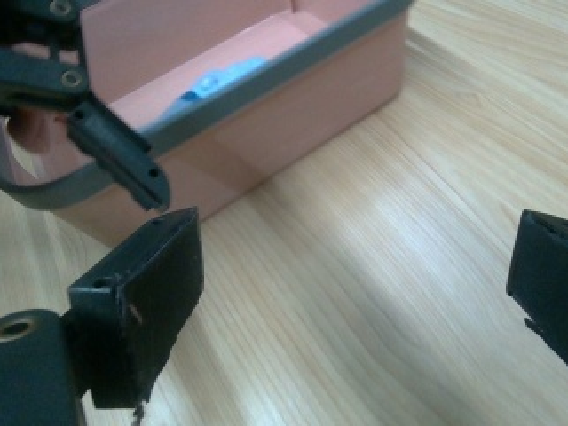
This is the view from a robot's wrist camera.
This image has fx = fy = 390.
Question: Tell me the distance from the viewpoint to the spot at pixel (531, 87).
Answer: 10.4 inches.

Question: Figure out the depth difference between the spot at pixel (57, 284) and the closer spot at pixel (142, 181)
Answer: 5.5 inches.

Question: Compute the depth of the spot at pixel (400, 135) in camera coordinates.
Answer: 10.6 inches.

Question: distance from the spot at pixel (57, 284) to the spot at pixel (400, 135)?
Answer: 10.0 inches.

